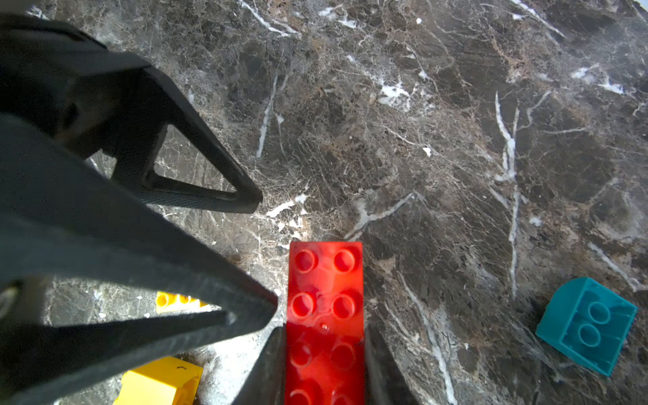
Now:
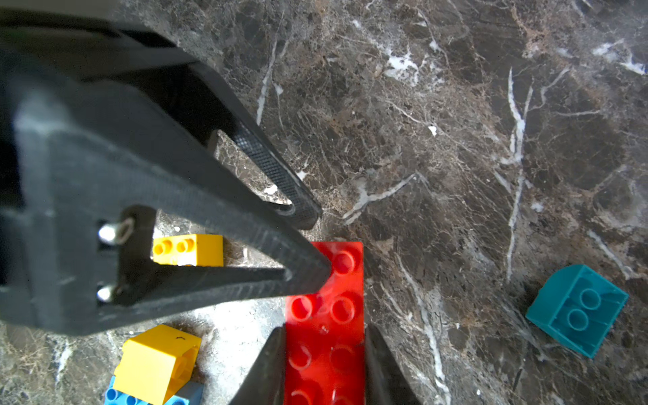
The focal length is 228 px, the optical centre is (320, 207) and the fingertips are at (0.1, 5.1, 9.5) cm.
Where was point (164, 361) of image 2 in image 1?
[164, 393]
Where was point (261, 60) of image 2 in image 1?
[263, 93]
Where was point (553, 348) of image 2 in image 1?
[568, 367]
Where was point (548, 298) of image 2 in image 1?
[556, 313]
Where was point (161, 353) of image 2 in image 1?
[162, 384]
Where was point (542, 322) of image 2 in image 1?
[552, 339]
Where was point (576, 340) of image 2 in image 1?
[591, 357]
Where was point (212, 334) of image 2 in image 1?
[214, 363]
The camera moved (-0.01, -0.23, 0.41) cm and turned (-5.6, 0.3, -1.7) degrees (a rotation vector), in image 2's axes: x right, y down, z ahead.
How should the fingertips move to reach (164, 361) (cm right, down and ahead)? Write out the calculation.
Match in image 1: (164, 393)
Lens distortion: small
Without the rotation = (164, 393) rotated by (5.6, -0.3, 1.7) degrees = (168, 355)
Parallax in y = 355 − 361 = -6 px, too small to triangulate
Depth by eye ≈ 15.8 cm
Right of the camera ≈ -10.9 cm
Down from the camera ≈ 10.0 cm
From the fingertips = (right, down, depth) − fingertips = (-10.9, 10.0, 15.8) − (0.1, 5.1, 9.5) = (-11.0, 4.9, 6.3) cm
Between the fingers? no
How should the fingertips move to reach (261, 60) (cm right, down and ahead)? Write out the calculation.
Match in image 1: (263, 93)
Lens distortion: small
Without the rotation = (263, 93) rotated by (5.6, -0.3, 1.7) degrees = (262, 62)
Parallax in y = 62 − 60 = 2 px, too small to triangulate
Depth by eye ≈ 21.4 cm
Right of the camera ≈ -5.6 cm
Down from the camera ≈ -13.0 cm
From the fingertips = (right, down, depth) − fingertips = (-5.6, -13.0, 21.4) − (0.1, 5.1, 9.5) = (-5.7, -18.1, 11.9) cm
Between the fingers? no
